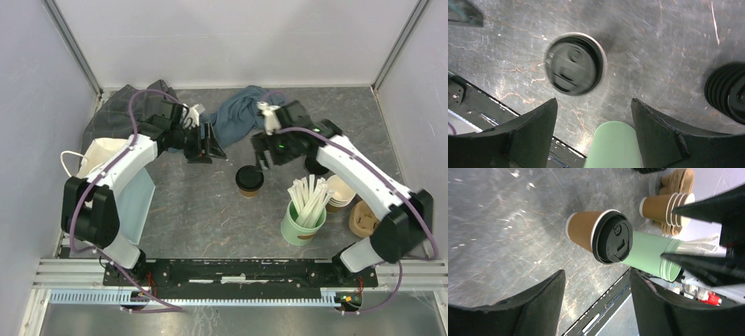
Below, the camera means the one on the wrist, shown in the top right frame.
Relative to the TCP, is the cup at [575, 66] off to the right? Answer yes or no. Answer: No.
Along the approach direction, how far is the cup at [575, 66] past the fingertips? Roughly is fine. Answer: About 0.06 metres, forward only.
